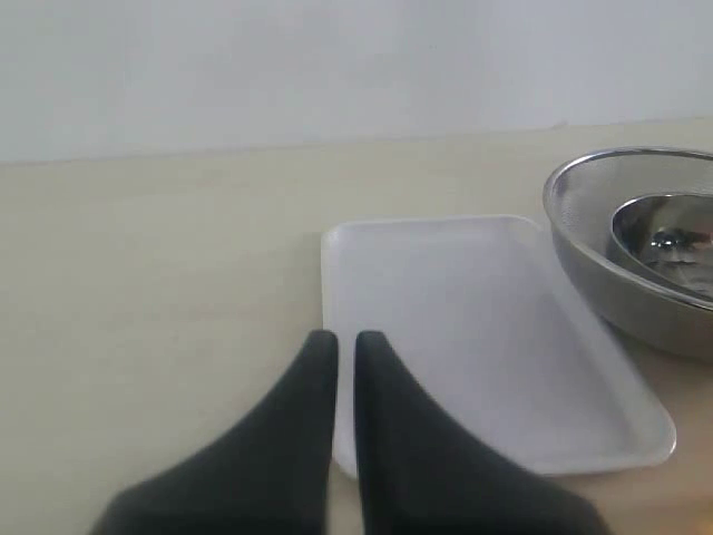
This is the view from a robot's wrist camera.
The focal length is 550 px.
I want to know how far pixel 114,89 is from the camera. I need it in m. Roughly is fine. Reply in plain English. The range from the camera to pixel 114,89 is 0.62 m.
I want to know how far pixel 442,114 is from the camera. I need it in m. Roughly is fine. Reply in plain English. The range from the camera to pixel 442,114 is 0.68 m.
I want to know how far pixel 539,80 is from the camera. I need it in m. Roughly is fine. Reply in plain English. The range from the camera to pixel 539,80 is 0.67 m.
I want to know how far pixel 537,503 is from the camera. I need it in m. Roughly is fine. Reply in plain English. The range from the camera to pixel 537,503 is 0.06 m.
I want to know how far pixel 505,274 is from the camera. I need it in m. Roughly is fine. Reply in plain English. The range from the camera to pixel 505,274 is 0.45 m.
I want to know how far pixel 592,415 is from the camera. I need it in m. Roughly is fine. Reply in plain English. The range from the camera to pixel 592,415 is 0.33 m.
